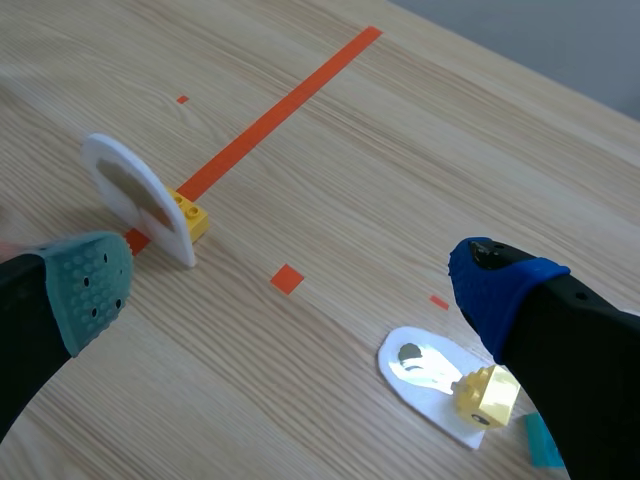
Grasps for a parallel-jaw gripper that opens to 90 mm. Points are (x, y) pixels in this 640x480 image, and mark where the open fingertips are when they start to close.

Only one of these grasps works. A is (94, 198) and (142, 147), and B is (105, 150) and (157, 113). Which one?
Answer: A

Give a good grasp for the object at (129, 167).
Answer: [[97, 195], [163, 164]]

